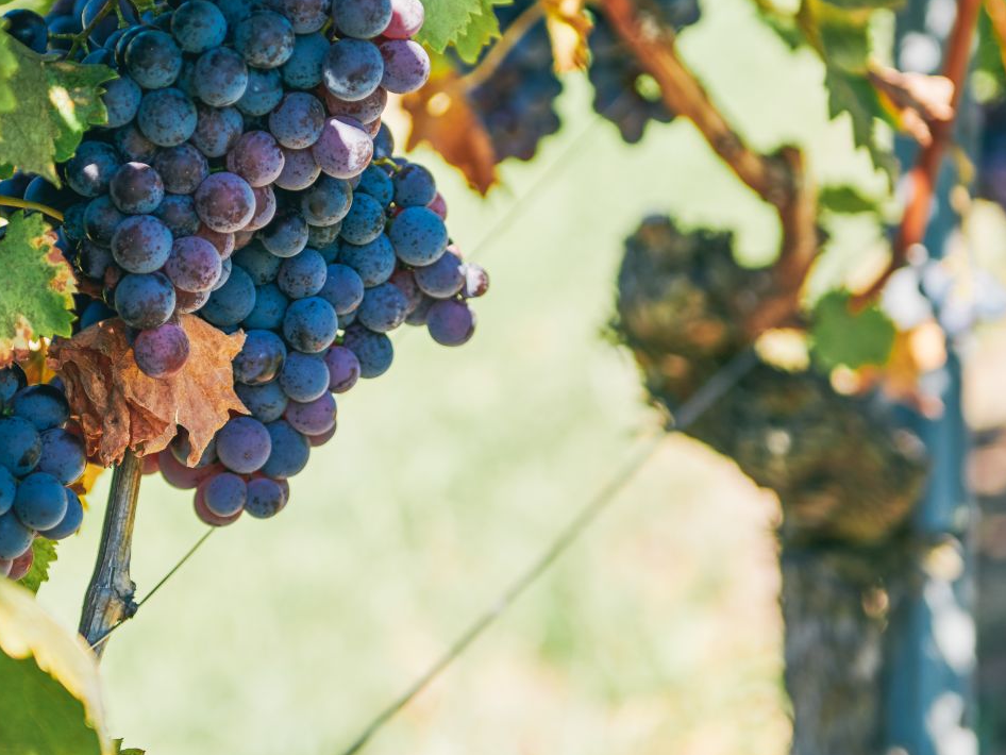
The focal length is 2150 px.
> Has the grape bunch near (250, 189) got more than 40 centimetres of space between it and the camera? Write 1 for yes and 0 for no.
1
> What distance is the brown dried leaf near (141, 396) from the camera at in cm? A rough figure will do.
Approx. 68 centimetres
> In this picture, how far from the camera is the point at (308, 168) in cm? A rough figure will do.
Approx. 68 centimetres
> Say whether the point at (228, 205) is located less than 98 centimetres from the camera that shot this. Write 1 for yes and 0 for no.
1
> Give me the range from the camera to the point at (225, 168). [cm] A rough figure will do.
Approx. 67 centimetres
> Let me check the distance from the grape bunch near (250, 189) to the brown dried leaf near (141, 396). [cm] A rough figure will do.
Approx. 7 centimetres
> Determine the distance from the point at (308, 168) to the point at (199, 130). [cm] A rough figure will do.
Approx. 4 centimetres
